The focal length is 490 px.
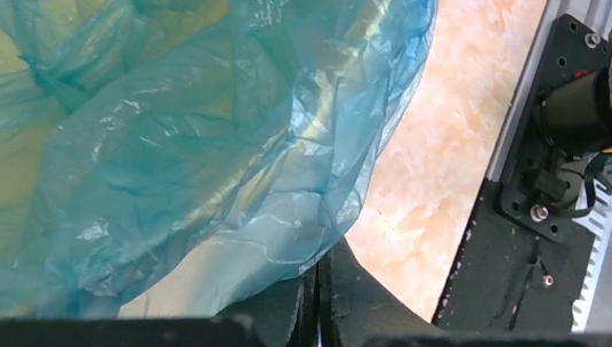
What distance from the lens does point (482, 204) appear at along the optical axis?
0.380 metres

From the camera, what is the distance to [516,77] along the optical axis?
0.413 meters

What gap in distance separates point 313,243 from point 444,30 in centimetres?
34.2

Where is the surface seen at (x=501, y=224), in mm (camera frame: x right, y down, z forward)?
(154, 40, 382)

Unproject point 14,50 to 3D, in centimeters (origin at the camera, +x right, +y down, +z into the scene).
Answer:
(-16.1, -6.8, 27.4)

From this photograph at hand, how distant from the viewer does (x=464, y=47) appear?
40.0 cm

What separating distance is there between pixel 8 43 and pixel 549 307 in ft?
1.344

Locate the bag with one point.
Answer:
(170, 126)

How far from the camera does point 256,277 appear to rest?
0.311ft

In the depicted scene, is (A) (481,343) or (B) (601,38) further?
(B) (601,38)

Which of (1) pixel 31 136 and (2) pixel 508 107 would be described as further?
(2) pixel 508 107

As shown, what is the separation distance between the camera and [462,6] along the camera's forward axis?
1.334ft

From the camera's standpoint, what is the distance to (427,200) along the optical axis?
367mm

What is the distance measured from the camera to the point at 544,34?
42.8 centimetres

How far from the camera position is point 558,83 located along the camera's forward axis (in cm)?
41.5

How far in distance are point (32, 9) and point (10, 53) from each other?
0.027 metres

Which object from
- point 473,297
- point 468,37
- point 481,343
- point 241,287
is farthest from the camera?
point 468,37

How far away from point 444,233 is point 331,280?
0.287m
